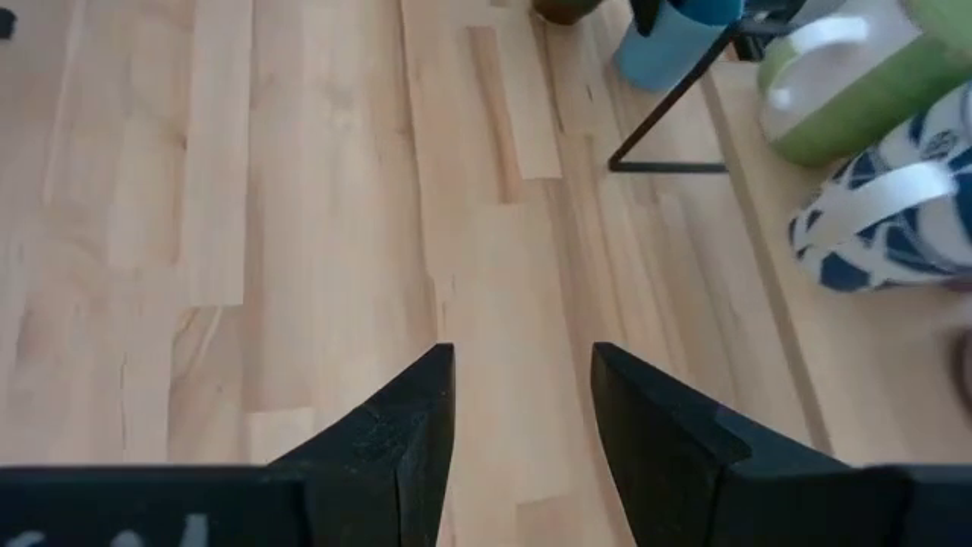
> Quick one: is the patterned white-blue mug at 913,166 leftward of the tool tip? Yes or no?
no
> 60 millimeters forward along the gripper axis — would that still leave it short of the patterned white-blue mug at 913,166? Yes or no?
yes
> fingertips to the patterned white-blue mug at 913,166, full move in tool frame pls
173 millimeters right, 27 millimeters up, 116 millimeters forward
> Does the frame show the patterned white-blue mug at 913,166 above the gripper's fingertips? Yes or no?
yes
